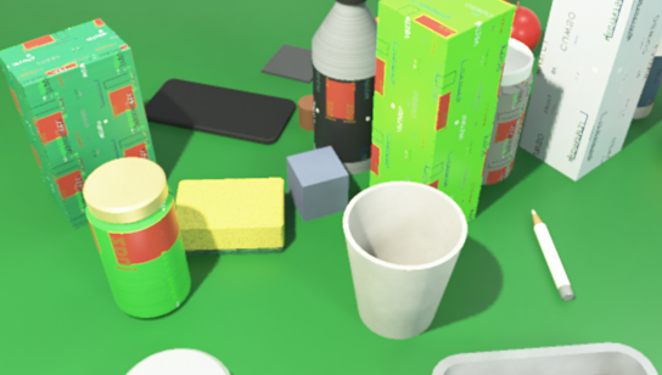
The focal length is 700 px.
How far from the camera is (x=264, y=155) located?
723mm

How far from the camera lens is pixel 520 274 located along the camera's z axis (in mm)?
606

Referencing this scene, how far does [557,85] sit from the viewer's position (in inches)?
25.92

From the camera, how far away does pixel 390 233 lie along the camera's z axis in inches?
22.41

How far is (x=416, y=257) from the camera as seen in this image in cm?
57.8

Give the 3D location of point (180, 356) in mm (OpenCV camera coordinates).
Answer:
(-108, 121, 504)

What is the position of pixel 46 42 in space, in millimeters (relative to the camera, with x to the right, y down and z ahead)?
(-237, -121, 585)

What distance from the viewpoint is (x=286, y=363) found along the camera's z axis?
0.540 meters

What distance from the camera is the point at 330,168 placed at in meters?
0.641

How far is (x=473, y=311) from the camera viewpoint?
57.7 centimetres

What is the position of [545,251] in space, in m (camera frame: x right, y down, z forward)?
(0.187, 0.056, 0.615)

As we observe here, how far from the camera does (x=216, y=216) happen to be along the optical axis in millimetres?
607
